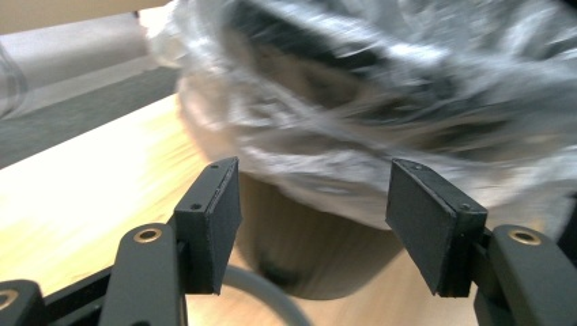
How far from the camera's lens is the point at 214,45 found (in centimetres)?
15.8

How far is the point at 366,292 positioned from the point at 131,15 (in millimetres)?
2667

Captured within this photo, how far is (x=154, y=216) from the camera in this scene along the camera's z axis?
0.34m

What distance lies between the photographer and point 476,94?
13.3 centimetres

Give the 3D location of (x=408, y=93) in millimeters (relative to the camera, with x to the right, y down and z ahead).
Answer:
(55, -32, 134)

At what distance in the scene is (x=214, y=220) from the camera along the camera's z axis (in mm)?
74

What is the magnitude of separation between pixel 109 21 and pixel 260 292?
8.299ft

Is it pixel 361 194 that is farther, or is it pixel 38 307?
pixel 361 194

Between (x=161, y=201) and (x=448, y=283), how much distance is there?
34.5 cm

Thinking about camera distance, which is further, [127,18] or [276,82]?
[127,18]

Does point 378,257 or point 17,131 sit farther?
point 17,131

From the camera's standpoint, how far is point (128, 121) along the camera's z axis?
0.45m

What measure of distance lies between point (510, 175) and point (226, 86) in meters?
0.16

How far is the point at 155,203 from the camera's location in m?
0.36

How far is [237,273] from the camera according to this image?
30.1 centimetres

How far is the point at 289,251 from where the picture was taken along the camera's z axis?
25.7 centimetres

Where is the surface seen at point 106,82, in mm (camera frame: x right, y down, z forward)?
(-994, -443, 1607)

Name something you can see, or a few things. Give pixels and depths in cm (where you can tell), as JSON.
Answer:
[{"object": "grey ring", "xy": [264, 291]}, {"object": "blurred bag", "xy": [381, 110], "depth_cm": 14.2}]
